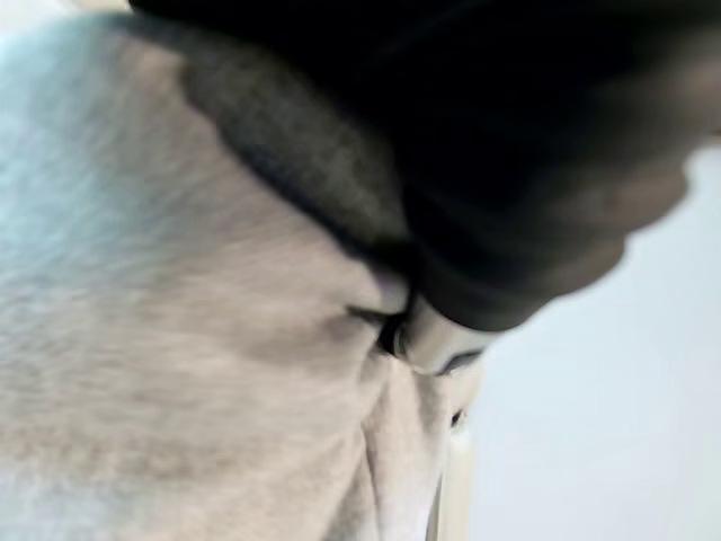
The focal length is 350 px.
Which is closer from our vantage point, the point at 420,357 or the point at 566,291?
the point at 566,291

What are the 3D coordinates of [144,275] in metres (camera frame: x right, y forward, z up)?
(-0.047, 0.074, 0.003)

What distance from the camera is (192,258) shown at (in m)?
0.076

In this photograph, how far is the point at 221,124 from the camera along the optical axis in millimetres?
73

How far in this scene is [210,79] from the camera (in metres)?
0.069

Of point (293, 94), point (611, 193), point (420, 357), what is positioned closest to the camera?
point (611, 193)

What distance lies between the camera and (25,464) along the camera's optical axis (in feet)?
0.232

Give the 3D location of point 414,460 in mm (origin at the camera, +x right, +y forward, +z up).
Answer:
(14, 111, -53)

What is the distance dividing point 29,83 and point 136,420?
2.72 inches

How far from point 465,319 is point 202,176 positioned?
0.209 feet

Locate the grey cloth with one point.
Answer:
(170,372)

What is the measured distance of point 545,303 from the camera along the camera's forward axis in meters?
0.068

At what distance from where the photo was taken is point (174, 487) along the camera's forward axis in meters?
0.081

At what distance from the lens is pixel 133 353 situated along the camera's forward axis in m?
0.075

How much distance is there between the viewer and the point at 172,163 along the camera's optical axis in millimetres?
73

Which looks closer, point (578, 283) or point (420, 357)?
point (578, 283)

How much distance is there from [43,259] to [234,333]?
3.9cm
